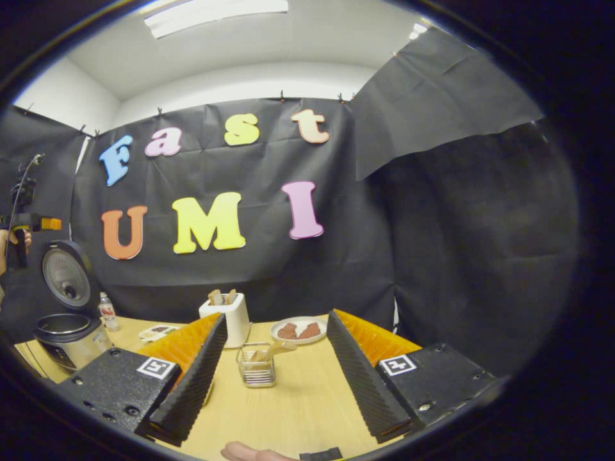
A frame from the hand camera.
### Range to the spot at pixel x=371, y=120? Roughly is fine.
About 853 mm from the camera.

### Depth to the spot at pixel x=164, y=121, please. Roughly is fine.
The camera is 812 mm from the spot at pixel x=164, y=121.

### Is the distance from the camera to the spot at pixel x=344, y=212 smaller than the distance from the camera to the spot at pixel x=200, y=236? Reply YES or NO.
NO

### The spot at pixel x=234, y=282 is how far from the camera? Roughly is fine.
820 mm.

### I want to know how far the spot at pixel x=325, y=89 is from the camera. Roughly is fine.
1064 mm from the camera.

